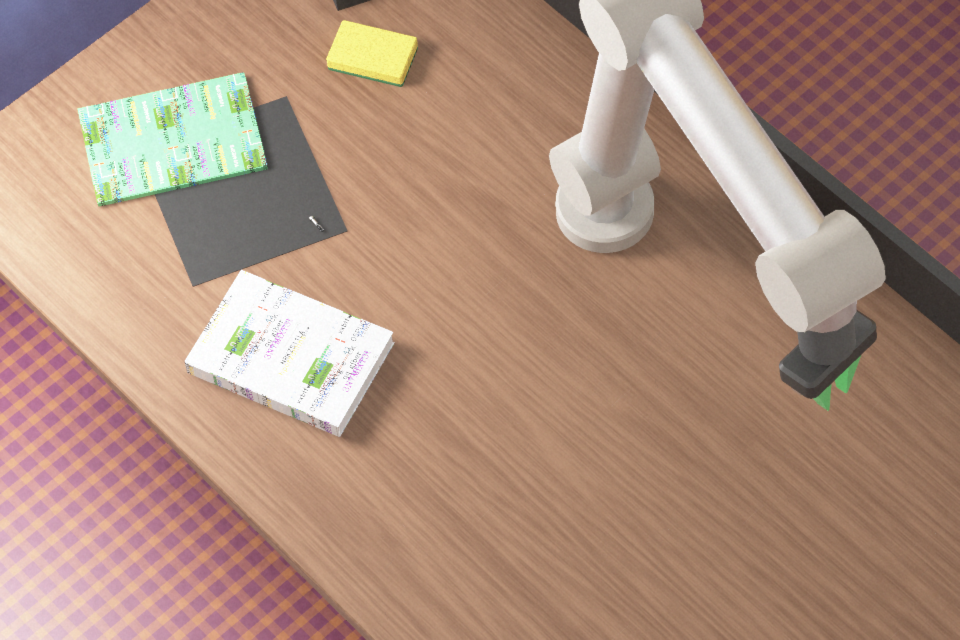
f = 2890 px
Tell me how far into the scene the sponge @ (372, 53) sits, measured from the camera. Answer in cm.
Maybe 417 centimetres.
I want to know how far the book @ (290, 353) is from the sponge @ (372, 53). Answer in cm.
It's about 51 centimetres.
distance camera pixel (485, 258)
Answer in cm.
I'd say 401 centimetres.
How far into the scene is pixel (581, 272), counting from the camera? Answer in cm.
It's about 399 centimetres away.
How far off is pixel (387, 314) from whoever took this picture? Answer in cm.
It's roughly 397 centimetres from the lens.
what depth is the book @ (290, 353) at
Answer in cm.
About 391 centimetres.
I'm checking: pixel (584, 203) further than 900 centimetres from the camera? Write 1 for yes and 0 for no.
0
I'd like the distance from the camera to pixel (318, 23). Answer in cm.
Its depth is about 423 centimetres.
